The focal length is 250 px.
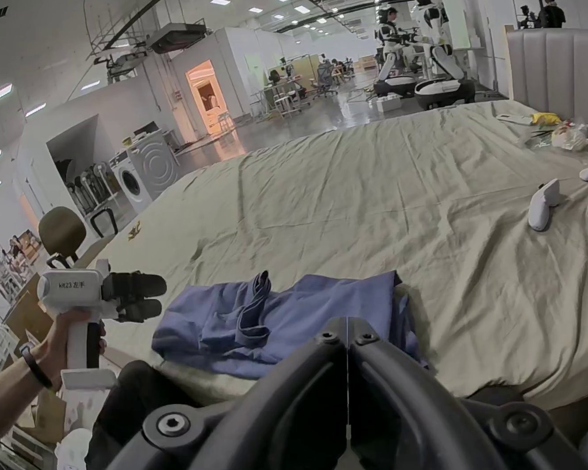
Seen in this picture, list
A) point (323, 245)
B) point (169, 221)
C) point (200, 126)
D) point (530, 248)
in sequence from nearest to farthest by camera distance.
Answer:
point (530, 248) < point (323, 245) < point (169, 221) < point (200, 126)

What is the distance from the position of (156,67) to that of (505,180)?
8.662 metres

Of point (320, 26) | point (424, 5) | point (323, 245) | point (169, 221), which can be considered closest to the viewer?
point (323, 245)

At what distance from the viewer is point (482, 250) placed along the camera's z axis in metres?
0.311

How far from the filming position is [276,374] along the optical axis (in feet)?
0.238

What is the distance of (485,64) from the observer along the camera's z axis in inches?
90.52

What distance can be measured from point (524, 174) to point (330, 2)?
7909mm

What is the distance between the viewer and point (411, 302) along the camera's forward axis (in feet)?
1.014

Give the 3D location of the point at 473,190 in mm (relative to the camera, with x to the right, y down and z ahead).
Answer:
(368, -89, 423)

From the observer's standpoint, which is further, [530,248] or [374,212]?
[374,212]

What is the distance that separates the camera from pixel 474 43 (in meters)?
2.121

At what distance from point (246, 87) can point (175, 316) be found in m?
7.415

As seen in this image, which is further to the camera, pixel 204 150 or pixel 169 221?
pixel 204 150

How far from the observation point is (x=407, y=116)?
3.185 feet

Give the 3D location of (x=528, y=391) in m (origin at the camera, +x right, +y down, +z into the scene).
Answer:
(0.234, 0.182, 0.153)

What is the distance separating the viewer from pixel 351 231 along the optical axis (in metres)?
0.477

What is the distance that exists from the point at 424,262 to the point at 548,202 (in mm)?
276

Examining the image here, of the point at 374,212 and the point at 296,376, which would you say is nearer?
the point at 296,376

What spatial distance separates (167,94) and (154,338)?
827.8cm

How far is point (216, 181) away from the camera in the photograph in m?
1.101

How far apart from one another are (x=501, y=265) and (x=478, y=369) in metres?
0.165

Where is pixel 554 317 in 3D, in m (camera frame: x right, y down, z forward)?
(0.306, 0.115, 0.181)

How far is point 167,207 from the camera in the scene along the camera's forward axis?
1.092 m
